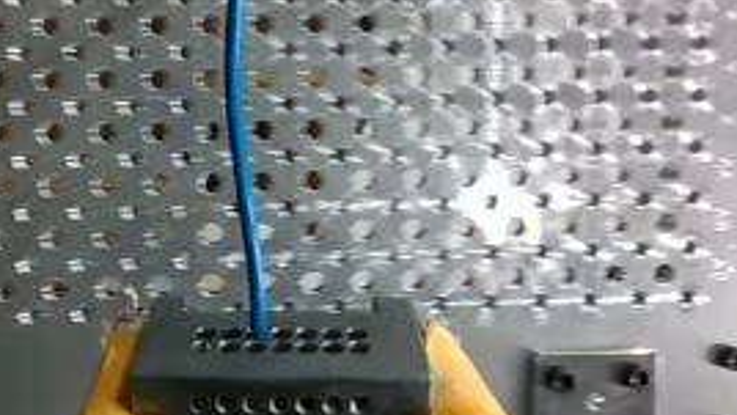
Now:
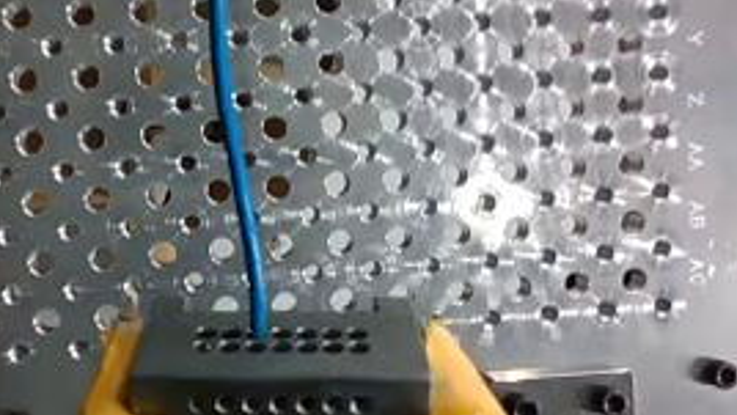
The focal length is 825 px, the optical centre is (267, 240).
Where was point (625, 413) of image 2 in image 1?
[648, 388]
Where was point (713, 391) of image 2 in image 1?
[725, 373]
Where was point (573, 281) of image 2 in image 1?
[610, 273]
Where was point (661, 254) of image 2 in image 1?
[688, 252]
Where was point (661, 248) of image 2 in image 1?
[688, 248]
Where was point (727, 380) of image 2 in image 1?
out of view
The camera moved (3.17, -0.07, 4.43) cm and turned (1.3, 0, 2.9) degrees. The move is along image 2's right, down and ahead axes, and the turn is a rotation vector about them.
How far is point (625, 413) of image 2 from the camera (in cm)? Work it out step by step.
Match in image 1: (648, 388)
Lens distortion: small
Without the rotation = (648, 388) rotated by (-1.3, 0, -2.9) degrees = (657, 388)
Parallax in x = 657 − 625 = 32 px
Pixels from centre = 657 − 267 = 390 px
Depth = (focal length × move right − pixels from centre × move ahead) ÷ parallax = (825 × 3.17 − 390 × 4.43) ÷ 32 = (2615.25 − 1727.7) ÷ 32 = 887.55 ÷ 32 = 27.7 cm
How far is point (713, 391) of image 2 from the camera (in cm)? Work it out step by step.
Match in image 1: (725, 373)
Lens distortion: small
Without the rotation = (725, 373) rotated by (-1.3, 0, -2.9) degrees = (733, 369)
Parallax in y = 369 − 391 = -22 px
Pixels from centre = 369 − 240 = 129 px
Depth = (focal length × move down − pixels from centre × move ahead) ÷ parallax = (825 × (-0.07) − 129 × 4.43) ÷ (-22) = (-57.75 − 571.47) ÷ (-22) = -629.22 ÷ (-22) = 28.6 cm
